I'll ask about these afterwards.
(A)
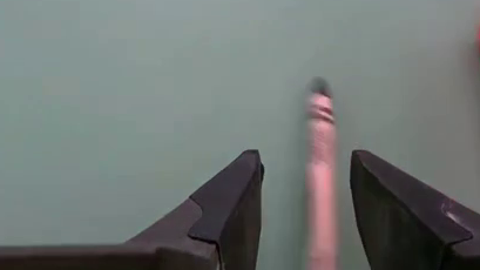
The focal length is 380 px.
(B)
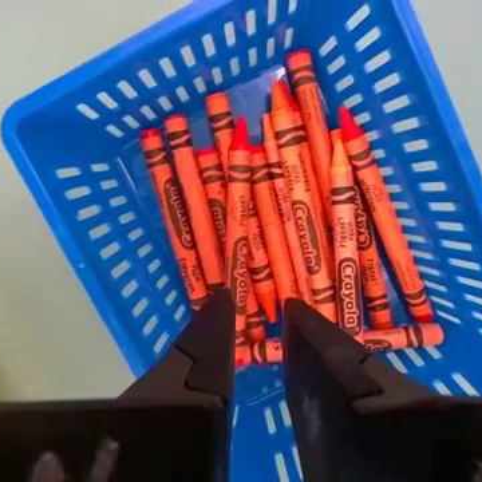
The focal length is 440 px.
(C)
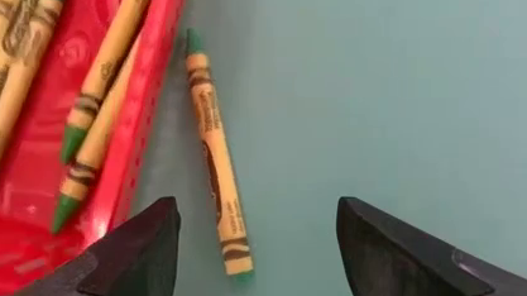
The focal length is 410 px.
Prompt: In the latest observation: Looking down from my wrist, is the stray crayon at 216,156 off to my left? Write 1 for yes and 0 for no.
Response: 1

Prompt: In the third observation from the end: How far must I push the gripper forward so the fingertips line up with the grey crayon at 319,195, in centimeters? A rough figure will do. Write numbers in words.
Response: four centimetres

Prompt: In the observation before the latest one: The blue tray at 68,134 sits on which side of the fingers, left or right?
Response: left

